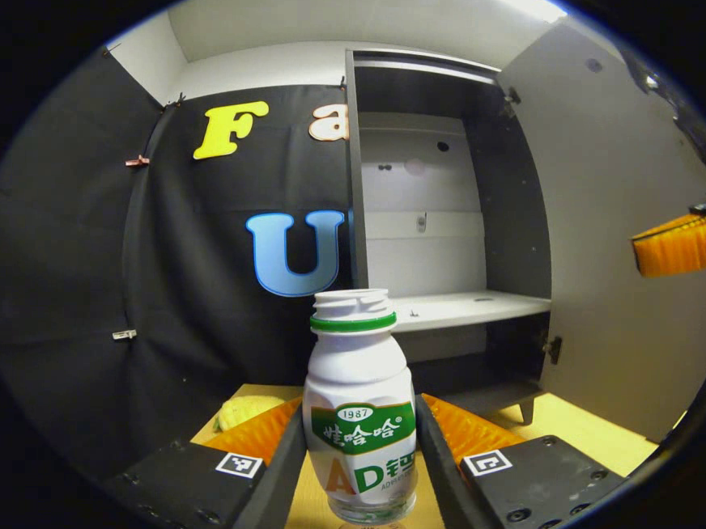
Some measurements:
Which is nearest the camera out of the spot at pixel 271,447 and the spot at pixel 312,97? the spot at pixel 271,447
Tell me the distance between the camera and the spot at pixel 322,394. [mm] 91 millimetres
what is distance between the spot at pixel 312,97 and the spot at pixel 289,99
[mm] 97 millimetres
Please identify which of the spot at pixel 460,405 and the spot at pixel 259,120 is nearest the camera. the spot at pixel 460,405
Along the viewing direction, how far away is the spot at pixel 266,171? [mm] 822 millimetres
dist the spot at pixel 460,405 to the spot at pixel 266,171? [mm] 943 millimetres
What distance separates the spot at pixel 289,99 from the camera? [mm] 866 millimetres
how far the spot at pixel 271,447 from the spot at pixel 322,394
[mm] 36 millimetres
